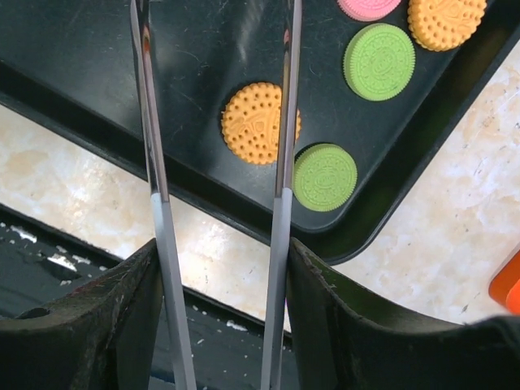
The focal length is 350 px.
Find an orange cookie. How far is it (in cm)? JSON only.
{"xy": [250, 121], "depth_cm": 20.7}
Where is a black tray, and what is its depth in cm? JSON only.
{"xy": [40, 52], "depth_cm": 18.7}
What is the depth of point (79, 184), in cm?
21.2
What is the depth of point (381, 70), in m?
0.214
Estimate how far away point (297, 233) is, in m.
0.243
